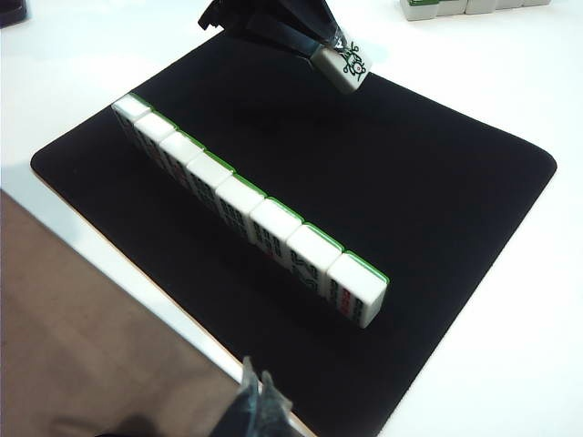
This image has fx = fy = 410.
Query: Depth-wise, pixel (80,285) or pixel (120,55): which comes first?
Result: pixel (80,285)
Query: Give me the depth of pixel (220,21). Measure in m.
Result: 0.335
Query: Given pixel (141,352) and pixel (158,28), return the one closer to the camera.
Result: pixel (141,352)
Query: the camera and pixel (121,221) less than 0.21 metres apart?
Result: no
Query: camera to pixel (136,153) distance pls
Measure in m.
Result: 0.370
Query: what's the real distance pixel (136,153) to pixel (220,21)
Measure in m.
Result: 0.134
